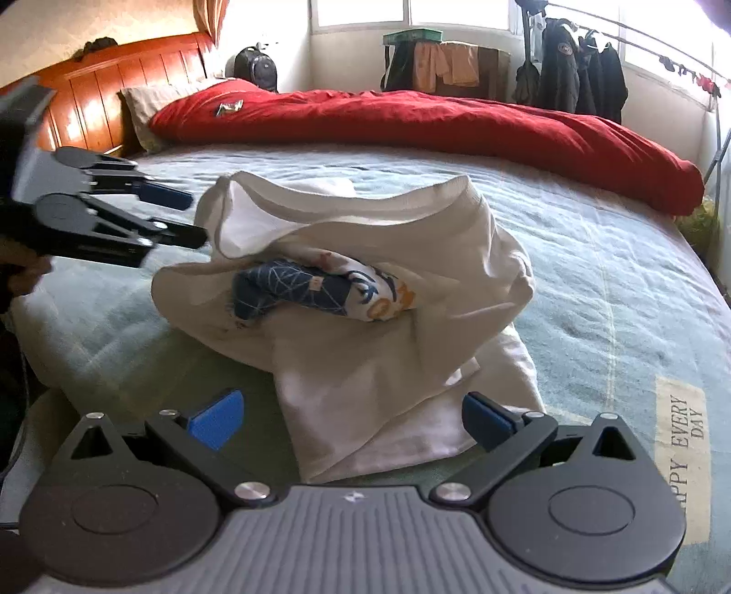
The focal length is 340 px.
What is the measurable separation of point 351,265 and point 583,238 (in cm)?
40.4

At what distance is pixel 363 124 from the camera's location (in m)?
0.738

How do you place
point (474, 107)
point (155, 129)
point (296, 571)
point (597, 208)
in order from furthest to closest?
1. point (155, 129)
2. point (474, 107)
3. point (597, 208)
4. point (296, 571)

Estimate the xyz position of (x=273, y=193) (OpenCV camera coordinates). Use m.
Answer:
(-0.050, -0.075, 0.200)

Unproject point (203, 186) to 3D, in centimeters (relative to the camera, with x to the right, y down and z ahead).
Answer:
(-30.4, -25.7, 60.5)

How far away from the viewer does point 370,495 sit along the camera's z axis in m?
0.056

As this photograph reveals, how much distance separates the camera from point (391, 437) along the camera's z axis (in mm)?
184

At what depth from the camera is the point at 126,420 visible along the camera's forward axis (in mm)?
217

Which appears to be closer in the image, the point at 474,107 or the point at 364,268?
the point at 364,268

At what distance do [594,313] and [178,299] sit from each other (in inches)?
14.53

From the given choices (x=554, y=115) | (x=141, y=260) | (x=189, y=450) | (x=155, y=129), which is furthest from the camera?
(x=155, y=129)

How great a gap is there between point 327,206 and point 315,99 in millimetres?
1088

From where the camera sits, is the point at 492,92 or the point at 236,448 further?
the point at 492,92

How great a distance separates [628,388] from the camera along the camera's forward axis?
0.693ft

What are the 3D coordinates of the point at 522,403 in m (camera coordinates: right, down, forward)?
(0.101, 0.054, 0.182)

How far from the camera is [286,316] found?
20.3 centimetres

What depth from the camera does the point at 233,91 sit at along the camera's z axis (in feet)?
3.584

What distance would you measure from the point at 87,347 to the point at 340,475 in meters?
0.291

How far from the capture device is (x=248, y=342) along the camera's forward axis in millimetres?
222

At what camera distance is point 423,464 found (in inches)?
7.47

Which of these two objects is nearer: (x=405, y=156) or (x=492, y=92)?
(x=405, y=156)

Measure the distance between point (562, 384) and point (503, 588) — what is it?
9.33 inches

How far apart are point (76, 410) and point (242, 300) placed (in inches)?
8.13
